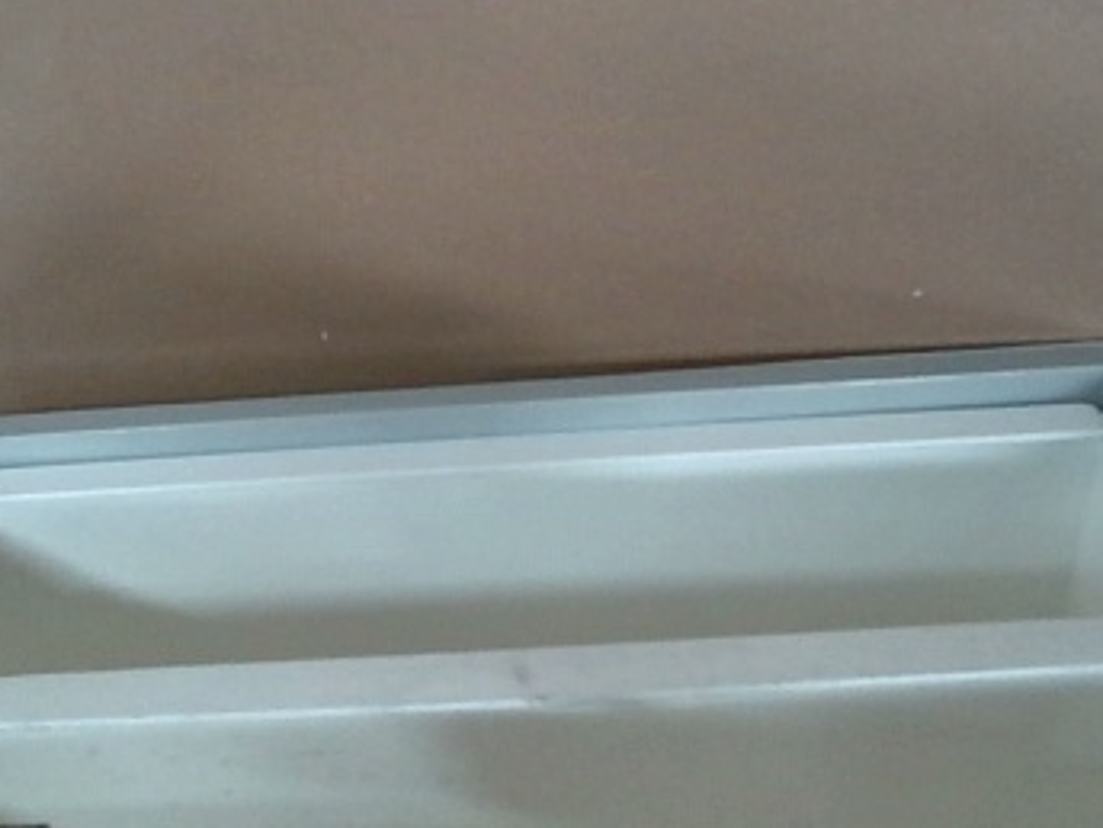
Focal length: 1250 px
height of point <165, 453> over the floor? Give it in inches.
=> 0.8
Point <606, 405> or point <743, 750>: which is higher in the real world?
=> point <743, 750>
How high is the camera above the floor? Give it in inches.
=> 9.4
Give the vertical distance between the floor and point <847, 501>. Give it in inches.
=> 1.0
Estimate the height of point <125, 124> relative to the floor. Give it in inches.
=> 0.0
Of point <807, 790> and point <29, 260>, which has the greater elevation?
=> point <807, 790>
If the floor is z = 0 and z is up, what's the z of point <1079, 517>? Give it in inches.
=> 1.0
